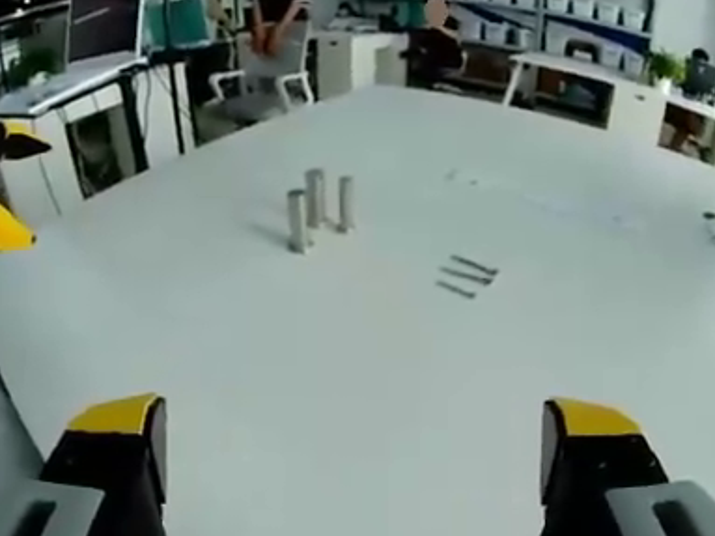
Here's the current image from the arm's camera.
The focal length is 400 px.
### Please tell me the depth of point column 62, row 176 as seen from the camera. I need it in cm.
156.1 cm

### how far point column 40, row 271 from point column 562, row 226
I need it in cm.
64.4 cm

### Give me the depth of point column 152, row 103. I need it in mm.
1853 mm

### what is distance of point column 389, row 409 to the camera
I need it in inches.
10.2 in

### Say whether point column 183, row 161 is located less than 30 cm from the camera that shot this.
No

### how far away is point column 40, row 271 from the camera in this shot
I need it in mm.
354 mm

